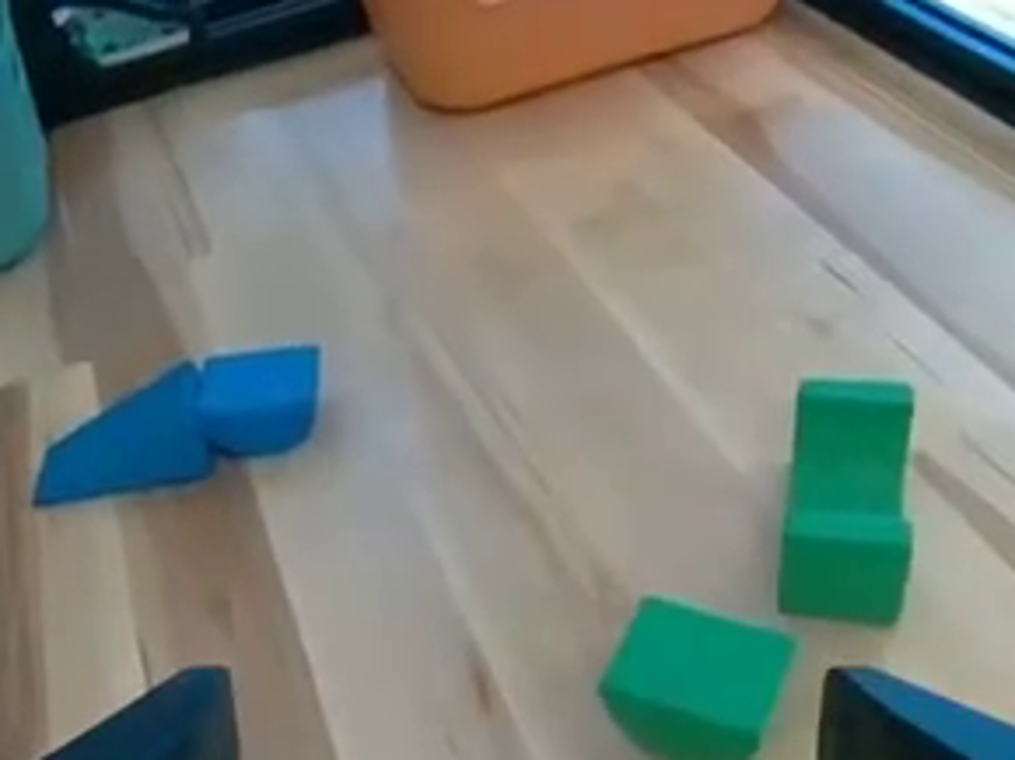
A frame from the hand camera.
If the image were mistakenly rotated a full 360 degrees, which side of centre would the blue block at 138,446 land on, left or right? Format: JSON -> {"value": "left"}
If image x increased to the left instead, would the x of the blue block at 138,446 minus the x of the small cube at 845,555 be positive or negative? Format: JSON -> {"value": "positive"}
